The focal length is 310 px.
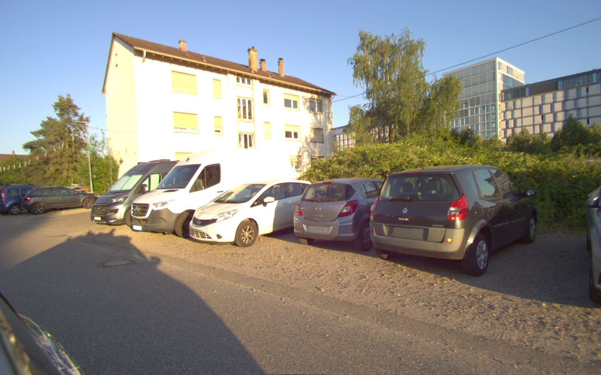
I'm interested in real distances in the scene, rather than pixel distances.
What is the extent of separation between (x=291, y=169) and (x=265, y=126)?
15.3 meters

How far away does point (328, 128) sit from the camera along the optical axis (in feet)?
104

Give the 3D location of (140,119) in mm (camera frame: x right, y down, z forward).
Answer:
(-10116, -4253, 20286)

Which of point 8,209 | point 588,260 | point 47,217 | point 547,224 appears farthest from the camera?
point 8,209

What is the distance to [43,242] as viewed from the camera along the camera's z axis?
30.8ft

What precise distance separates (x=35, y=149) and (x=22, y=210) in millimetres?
62622

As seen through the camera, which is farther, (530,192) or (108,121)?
(108,121)

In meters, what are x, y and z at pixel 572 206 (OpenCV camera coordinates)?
(6.82, 0.49, 7.69)

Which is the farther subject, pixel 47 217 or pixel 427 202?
pixel 47 217

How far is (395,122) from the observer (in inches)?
927

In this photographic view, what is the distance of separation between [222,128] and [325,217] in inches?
763

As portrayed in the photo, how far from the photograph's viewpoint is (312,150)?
99.2 ft

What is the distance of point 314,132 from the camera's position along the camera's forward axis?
30.6 metres

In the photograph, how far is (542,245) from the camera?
6002 millimetres

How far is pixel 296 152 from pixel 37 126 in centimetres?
6908

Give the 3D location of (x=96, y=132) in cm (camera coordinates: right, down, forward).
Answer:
(-1573, -418, 2460)

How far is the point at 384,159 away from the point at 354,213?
558 cm

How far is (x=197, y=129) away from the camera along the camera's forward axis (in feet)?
74.7

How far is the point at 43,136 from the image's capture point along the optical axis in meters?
65.4

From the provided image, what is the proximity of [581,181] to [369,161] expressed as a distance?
6285 millimetres

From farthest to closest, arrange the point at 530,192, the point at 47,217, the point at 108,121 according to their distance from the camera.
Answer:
the point at 108,121 → the point at 47,217 → the point at 530,192

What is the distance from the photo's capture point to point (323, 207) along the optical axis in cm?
638

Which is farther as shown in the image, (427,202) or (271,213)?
(271,213)
